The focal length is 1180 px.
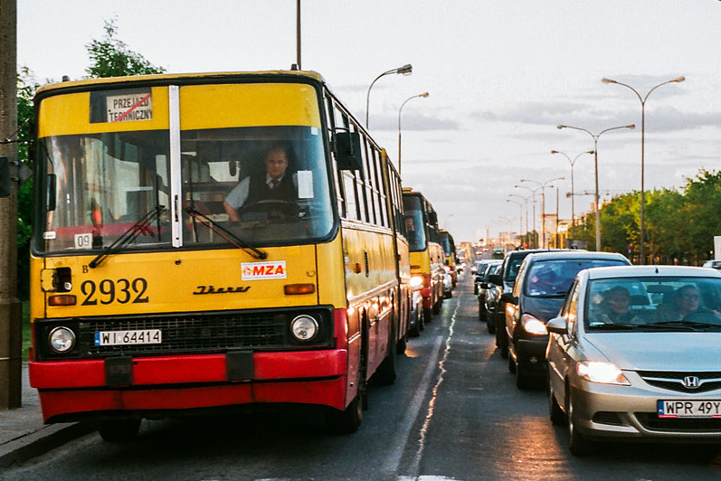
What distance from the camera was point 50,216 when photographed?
886 cm

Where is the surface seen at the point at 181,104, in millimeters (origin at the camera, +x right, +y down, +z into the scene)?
(-1362, -1035, 8937)

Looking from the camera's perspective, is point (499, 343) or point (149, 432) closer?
point (149, 432)

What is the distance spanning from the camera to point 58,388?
28.5ft

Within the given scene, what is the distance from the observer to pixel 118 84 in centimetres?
898

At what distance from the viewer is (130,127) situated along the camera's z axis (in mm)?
8897

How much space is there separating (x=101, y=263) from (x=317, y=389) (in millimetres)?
1850

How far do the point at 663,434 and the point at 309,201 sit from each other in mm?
3059

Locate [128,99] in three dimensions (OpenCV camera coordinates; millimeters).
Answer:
(-1766, -1072, 8957)

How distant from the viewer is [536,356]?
13618 millimetres

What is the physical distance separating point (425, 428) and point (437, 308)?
82.7 feet

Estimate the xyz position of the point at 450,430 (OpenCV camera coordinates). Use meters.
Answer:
(0.79, 1.68, 10.40)

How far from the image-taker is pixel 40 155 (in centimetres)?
897

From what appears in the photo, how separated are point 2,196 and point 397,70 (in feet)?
106

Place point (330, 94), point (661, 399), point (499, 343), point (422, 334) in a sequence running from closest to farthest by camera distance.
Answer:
point (661, 399)
point (330, 94)
point (499, 343)
point (422, 334)

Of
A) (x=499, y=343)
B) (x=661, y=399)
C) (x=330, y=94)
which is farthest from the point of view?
(x=499, y=343)

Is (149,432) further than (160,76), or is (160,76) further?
(149,432)

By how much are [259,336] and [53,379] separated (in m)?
1.54

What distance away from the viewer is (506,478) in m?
8.04

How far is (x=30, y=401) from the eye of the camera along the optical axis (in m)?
12.9

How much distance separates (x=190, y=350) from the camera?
8.63 m

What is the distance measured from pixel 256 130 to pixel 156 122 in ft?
2.47

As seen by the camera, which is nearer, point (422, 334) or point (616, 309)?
point (616, 309)
